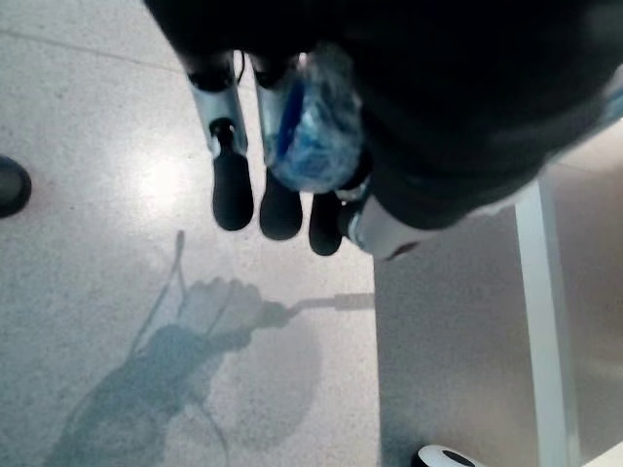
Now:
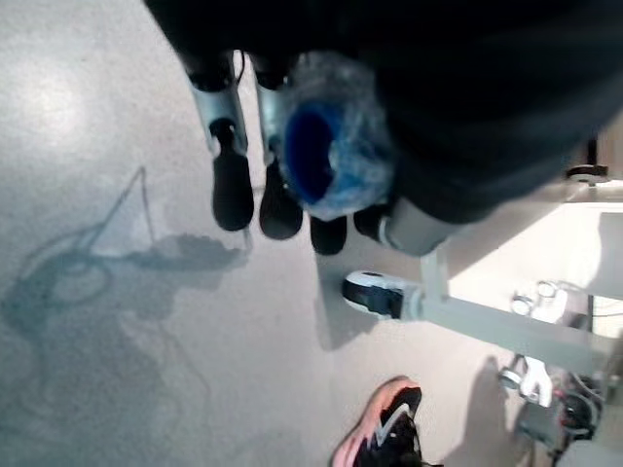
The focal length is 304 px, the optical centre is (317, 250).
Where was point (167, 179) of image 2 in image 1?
[235, 279]
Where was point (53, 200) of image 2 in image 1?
[112, 285]
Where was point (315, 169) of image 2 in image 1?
moved
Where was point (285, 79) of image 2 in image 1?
on the gripper
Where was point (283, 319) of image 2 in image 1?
out of view
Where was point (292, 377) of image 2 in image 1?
out of view
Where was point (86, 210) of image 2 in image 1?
[140, 301]
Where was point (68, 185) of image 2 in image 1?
[133, 271]
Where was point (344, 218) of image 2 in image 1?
moved
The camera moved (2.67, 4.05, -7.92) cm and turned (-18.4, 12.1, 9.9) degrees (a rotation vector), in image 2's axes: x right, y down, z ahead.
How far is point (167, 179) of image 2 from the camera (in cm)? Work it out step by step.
In image 1: (235, 279)
Lens distortion: small
Corrected for the turn = (235, 279) rotated by (18.4, -12.1, -9.9) degrees = (157, 200)
Disparity in y = 200 − 179 = 21 px
Pixels from centre = 200 − 250 = -50 px
Depth = (focal length × move down − pixels from centre × move ahead) / disparity = (304 × 4.05 − (-50) × (-7.92)) / 21 = (1231.2 − 396) / 21 = 835.2 / 21 = 39.8 cm
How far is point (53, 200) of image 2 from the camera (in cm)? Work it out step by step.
In image 1: (112, 285)
Lens distortion: small
Corrected for the turn = (112, 285) rotated by (18.4, -12.1, -9.9) degrees = (5, 232)
Disparity in x = 5 − 53 = -48 px
Pixels from centre = 5 − 317 = -312 px
Depth = (focal length × move right − pixels from centre × move ahead) / disparity = (304 × 2.67 − (-312) × (-7.92)) / (-48) = (811.68 − 2471.04) / (-48) = -1659.36 / (-48) = 34.6 cm
